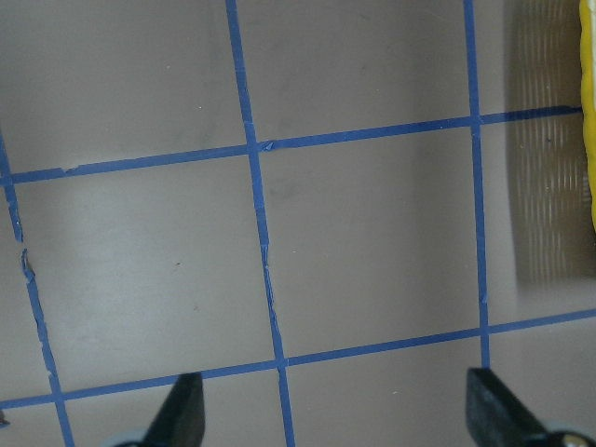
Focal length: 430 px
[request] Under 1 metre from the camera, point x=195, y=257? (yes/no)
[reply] yes
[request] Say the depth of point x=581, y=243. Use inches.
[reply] about 19.4 inches
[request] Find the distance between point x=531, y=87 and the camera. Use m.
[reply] about 0.457 metres
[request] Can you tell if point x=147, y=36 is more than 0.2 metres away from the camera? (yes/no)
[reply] yes
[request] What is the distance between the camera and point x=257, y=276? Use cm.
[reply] about 46.8 centimetres
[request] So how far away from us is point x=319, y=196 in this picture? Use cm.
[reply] about 45.9 centimetres
